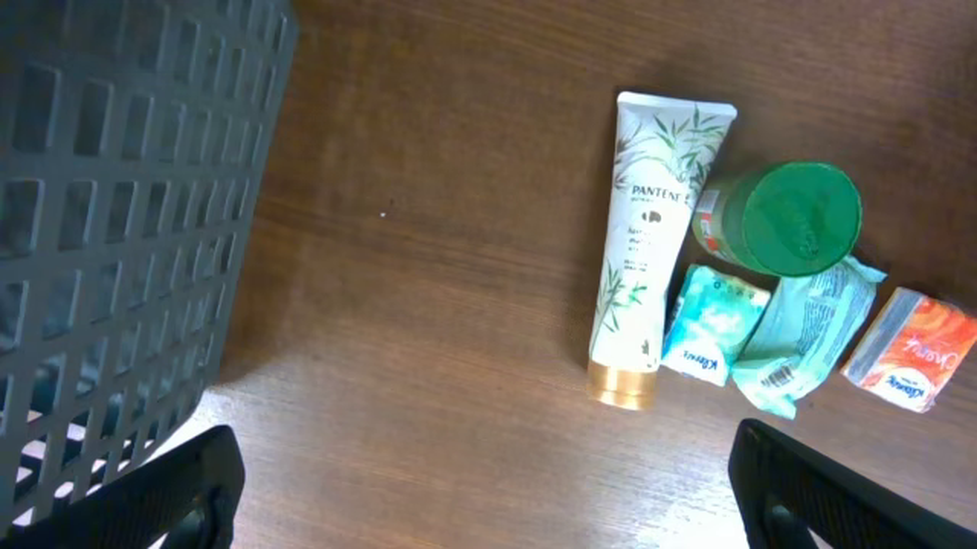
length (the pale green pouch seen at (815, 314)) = 12.0 cm
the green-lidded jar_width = 6.1 cm
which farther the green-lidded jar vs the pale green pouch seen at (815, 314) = The pale green pouch
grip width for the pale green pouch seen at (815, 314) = 5.7 cm
